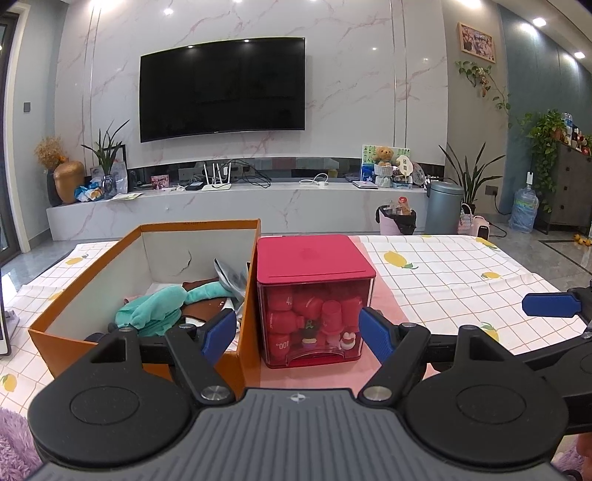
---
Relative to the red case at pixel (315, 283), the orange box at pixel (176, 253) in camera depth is farther.
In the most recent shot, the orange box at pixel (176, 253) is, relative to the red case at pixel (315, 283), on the left.
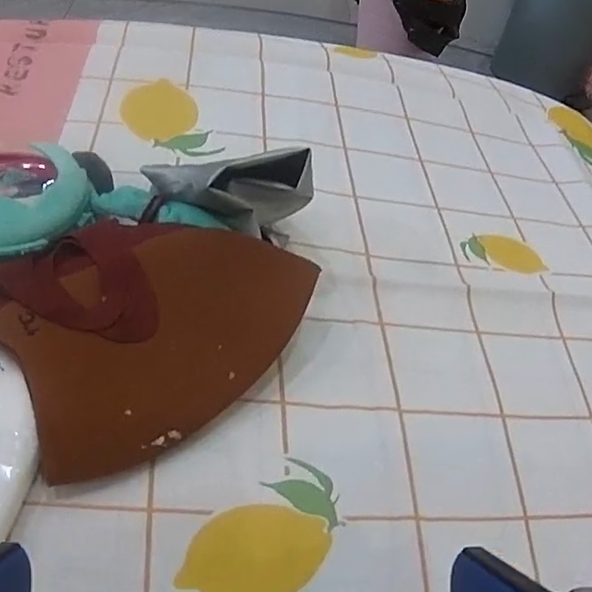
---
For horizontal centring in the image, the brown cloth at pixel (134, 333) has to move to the right.
